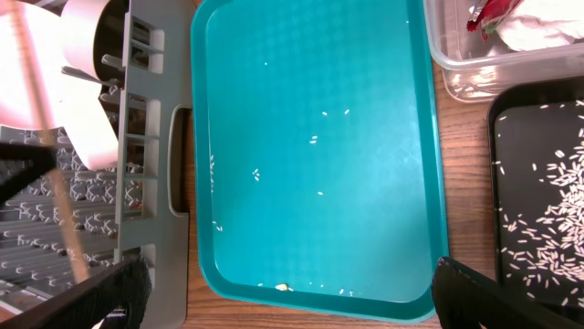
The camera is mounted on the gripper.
Prompt: Along the gripper's pointing direction, how far is the fingertip plane from the black tray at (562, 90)?
Response: Approx. 16.5 centimetres

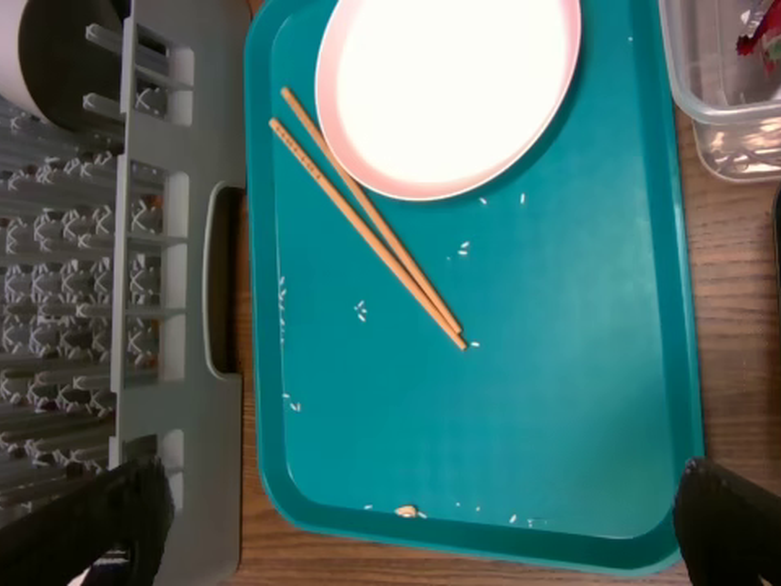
Prompt: Along the gripper's pointing direction, how far is the fingertip plane from the thin light-wood chopstick at (285, 137)?
Response: Approx. 35.3 centimetres

